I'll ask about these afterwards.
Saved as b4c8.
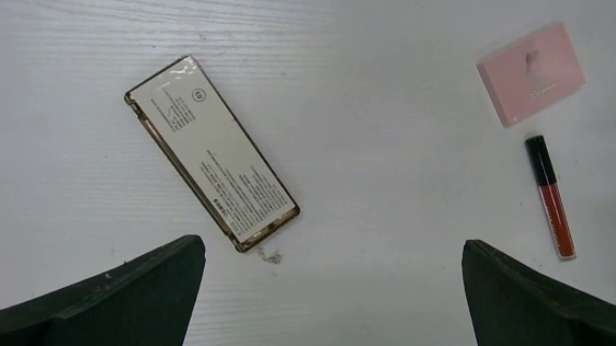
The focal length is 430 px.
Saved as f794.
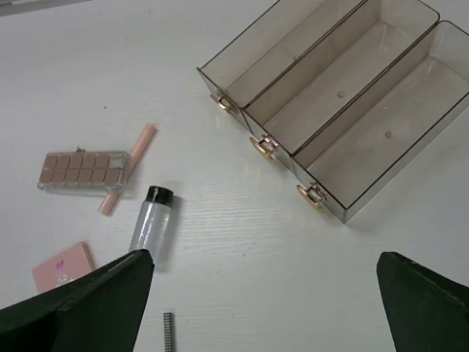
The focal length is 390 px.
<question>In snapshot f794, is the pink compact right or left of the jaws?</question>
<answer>Left</answer>
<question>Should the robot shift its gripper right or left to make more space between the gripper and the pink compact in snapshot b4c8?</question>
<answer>Left</answer>
